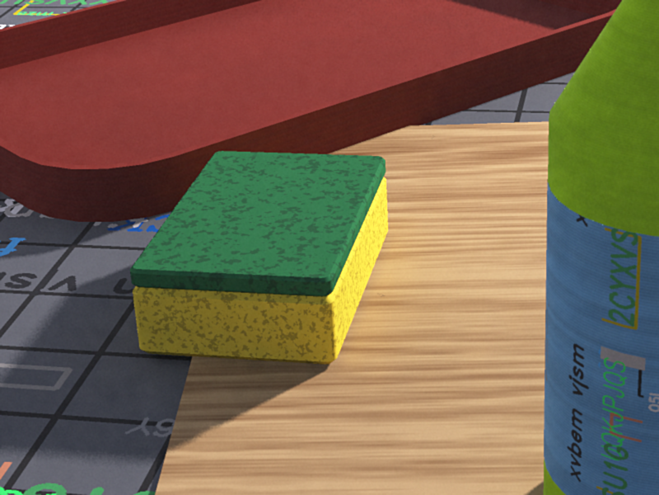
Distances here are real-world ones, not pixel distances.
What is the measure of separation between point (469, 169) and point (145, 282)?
17.0 cm

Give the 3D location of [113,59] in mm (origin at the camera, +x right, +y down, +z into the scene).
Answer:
(-102, -88, 684)

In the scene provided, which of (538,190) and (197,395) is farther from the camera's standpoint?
(538,190)

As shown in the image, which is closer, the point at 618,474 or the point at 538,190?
the point at 618,474

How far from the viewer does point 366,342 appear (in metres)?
0.431

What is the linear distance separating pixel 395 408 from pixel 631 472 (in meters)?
0.095

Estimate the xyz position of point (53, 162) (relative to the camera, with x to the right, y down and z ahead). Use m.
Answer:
(-0.099, -0.030, 0.522)

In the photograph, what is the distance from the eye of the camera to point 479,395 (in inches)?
15.81

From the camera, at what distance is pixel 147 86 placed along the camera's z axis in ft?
2.123

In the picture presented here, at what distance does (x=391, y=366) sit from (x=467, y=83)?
0.216 metres

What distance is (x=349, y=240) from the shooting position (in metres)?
0.431

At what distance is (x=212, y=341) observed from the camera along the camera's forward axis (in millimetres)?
423

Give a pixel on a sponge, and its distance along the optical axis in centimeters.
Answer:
(263, 258), 42.1 centimeters

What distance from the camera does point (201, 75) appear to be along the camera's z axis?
2.154ft

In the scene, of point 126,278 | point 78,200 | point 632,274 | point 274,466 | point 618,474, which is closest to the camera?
point 632,274

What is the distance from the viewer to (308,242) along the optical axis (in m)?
0.429

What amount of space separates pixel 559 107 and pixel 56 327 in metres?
0.206

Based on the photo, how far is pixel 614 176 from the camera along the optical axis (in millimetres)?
289
